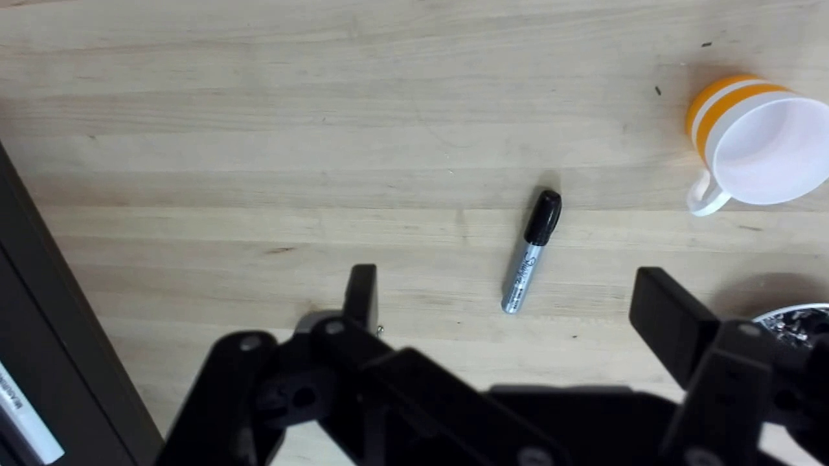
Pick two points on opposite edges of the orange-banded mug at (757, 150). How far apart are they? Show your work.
Physical span ≈ 9.3 cm
Edges: (755, 76), (760, 204)
Span in pixels = √((760 - 755)² + (204 - 76)²) = 128 px
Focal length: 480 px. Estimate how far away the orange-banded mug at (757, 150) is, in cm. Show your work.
Depth = focal length · physical span / span in pixels = 480 · 9.3 / 128 = 34.9 cm
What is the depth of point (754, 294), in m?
0.446
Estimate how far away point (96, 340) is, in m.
0.665
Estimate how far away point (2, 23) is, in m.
0.463
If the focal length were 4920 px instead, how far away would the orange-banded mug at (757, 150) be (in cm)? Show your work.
Depth = focal length · physical span / span in pixels = 4920 · 9.3 / 128 = 357.5 cm
